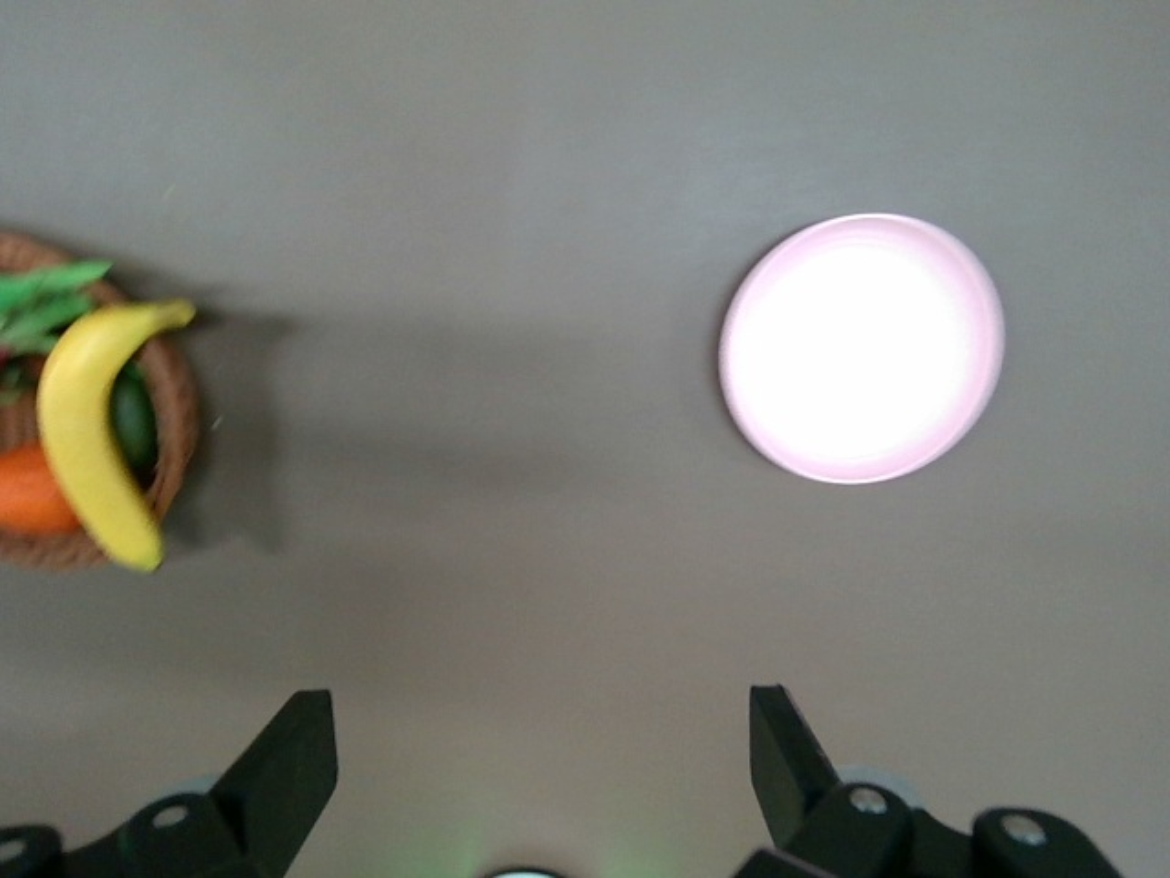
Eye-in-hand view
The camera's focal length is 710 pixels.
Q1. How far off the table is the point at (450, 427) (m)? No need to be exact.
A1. 0.00 meters.

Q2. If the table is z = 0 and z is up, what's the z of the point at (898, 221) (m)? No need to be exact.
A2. 0.02 meters.

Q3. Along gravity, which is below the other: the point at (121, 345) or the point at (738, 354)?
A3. The point at (738, 354).

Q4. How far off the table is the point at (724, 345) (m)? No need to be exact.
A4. 0.02 meters.

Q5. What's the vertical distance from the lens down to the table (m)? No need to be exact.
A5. 0.54 meters.

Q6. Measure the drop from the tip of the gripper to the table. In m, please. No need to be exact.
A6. 0.40 meters.

